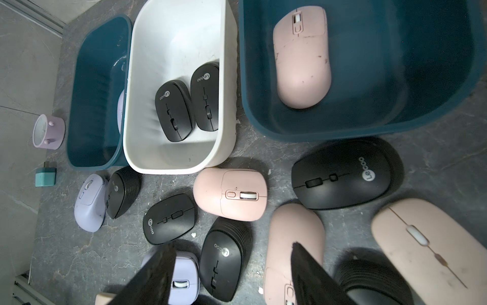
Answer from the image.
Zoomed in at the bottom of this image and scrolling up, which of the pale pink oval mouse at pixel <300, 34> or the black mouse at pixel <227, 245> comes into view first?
the black mouse

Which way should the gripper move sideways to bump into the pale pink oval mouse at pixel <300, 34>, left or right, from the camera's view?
right

